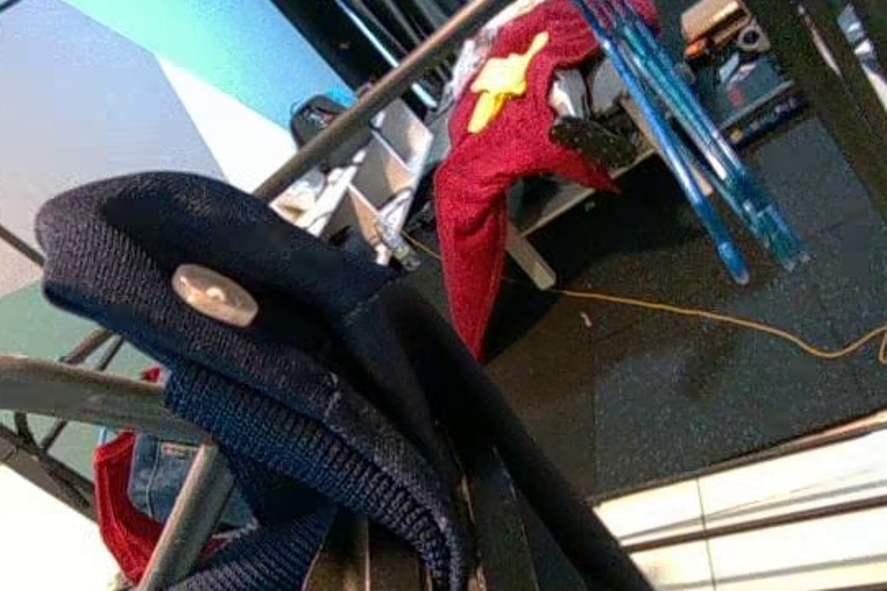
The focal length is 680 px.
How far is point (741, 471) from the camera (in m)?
1.021
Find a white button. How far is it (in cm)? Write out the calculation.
Position in the image: (214, 294)
Edge pixels: (175, 276), (256, 316)
Apparent size = sqrt((256 - 175)**2 + (316 - 276)**2) = 90 px
Physical size ~ 1.1 cm
Distance = focal length * physical size / apparent size = 680 * 1.1 / 90 = 8.3 cm
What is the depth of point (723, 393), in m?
1.130
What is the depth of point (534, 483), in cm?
10.0
